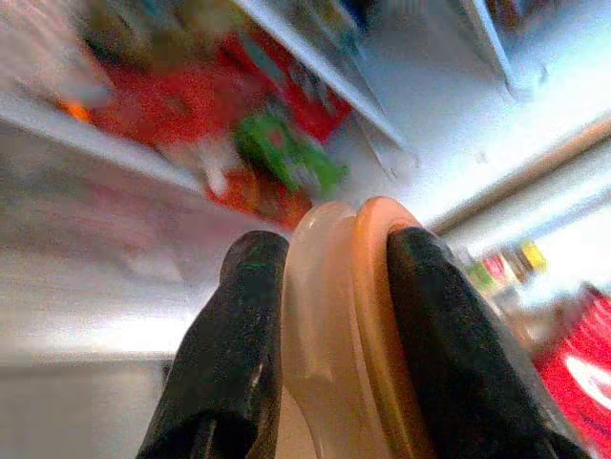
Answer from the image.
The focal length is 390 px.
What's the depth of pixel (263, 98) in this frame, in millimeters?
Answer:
About 464 millimeters
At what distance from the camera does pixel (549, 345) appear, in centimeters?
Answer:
About 33.6 centimeters
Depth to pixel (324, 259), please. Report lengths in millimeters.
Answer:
About 85 millimeters
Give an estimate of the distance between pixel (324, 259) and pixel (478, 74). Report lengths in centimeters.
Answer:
About 50.6 centimeters
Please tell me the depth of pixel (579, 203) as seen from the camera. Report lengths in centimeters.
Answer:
About 41.9 centimeters
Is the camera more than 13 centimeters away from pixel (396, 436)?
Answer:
No
